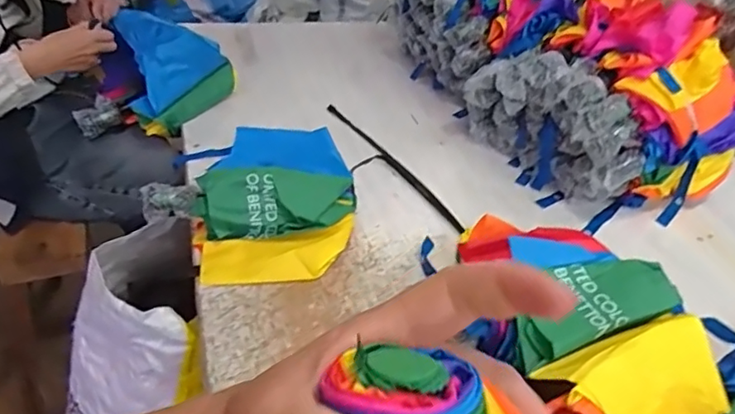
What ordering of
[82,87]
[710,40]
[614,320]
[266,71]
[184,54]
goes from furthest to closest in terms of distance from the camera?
1. [266,71]
2. [82,87]
3. [184,54]
4. [710,40]
5. [614,320]

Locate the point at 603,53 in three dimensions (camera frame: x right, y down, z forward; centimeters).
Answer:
(39.9, -25.9, 94.5)

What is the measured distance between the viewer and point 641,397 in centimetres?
56.2

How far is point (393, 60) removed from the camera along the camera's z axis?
4.688 ft

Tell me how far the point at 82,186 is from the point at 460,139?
0.725 m

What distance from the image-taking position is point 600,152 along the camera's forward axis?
889mm

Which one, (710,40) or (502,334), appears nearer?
(502,334)

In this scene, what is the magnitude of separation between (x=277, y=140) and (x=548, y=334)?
0.532 meters

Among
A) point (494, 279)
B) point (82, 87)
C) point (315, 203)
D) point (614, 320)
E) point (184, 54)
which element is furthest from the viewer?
point (82, 87)

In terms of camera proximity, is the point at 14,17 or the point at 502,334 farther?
the point at 14,17

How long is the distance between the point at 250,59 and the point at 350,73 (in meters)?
0.272

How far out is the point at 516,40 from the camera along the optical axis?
1027 millimetres

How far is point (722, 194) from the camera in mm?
1064

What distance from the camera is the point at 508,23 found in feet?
3.840

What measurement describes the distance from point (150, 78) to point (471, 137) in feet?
2.054

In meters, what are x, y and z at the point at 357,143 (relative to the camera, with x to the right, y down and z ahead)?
(-0.020, -0.119, 1.056)

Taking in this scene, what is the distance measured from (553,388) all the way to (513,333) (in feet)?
0.262

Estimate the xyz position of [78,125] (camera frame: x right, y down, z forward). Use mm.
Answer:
(-545, -154, 1055)

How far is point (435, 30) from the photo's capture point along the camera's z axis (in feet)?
3.942

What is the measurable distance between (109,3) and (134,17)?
0.107 m

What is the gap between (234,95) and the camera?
3.777ft

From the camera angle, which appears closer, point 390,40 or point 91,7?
point 91,7

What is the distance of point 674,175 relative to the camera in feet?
3.118
